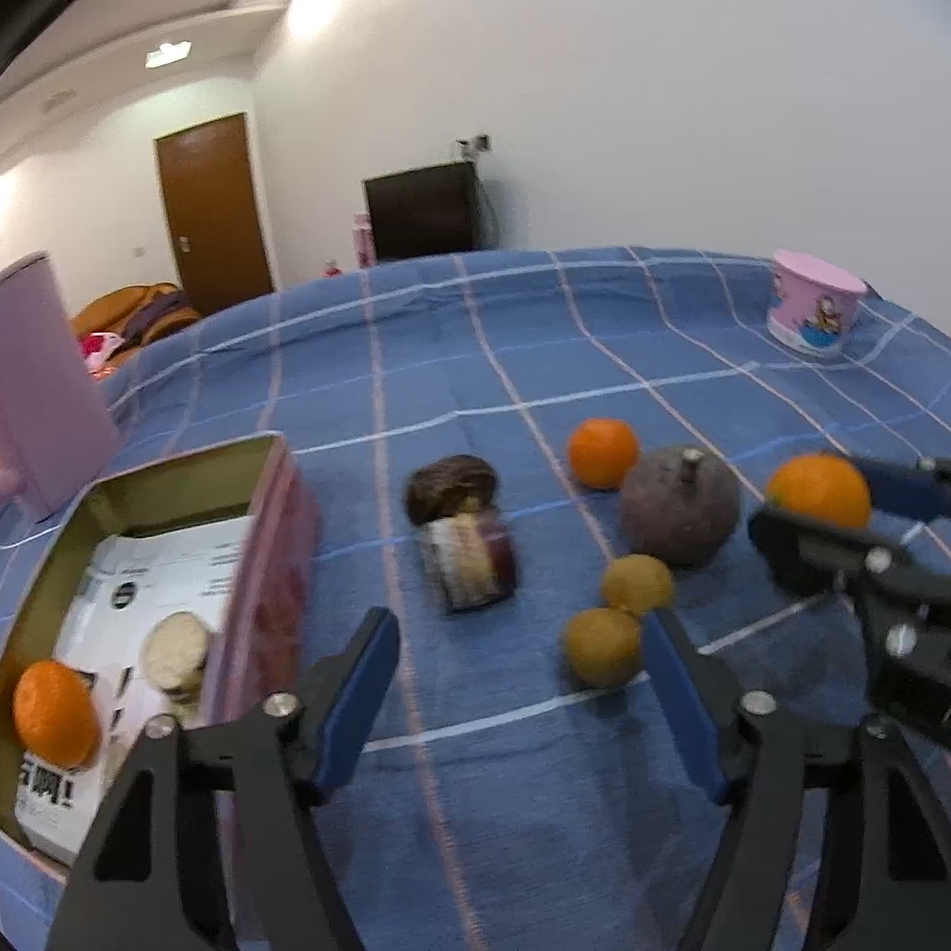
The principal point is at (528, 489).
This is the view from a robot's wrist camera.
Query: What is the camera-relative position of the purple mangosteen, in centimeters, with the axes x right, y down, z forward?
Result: (5.7, 0.1, 15.2)
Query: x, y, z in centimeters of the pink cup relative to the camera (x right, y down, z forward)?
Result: (27.0, -18.3, 31.5)
